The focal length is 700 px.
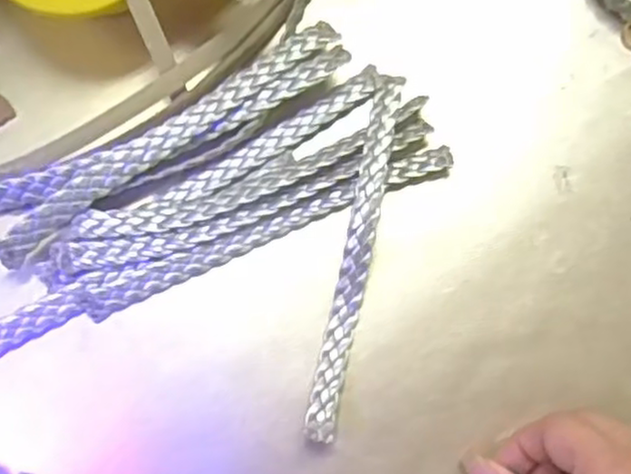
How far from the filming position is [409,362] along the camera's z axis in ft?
1.007

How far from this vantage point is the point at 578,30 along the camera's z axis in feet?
1.148

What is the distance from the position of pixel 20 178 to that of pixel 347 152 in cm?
13.9

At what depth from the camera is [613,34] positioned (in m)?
0.348

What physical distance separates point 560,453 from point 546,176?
131 millimetres

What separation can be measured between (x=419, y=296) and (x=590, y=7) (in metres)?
0.167

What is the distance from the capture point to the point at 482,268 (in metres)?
0.319

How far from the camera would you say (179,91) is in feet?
1.041

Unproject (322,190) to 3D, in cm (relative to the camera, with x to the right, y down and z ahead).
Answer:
(0.4, -2.0, 31.8)

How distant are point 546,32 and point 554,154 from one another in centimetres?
6.4

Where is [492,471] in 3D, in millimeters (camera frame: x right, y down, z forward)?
(75, 98, 283)

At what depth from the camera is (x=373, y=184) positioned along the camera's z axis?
1.002 ft

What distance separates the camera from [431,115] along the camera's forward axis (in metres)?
0.333

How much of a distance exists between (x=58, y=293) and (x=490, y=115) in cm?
21.0

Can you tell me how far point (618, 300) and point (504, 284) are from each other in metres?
0.054

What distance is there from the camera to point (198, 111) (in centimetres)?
31.1

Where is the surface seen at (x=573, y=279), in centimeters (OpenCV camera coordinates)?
(11.9, 2.0, 31.9)

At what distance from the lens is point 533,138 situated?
1.094 ft
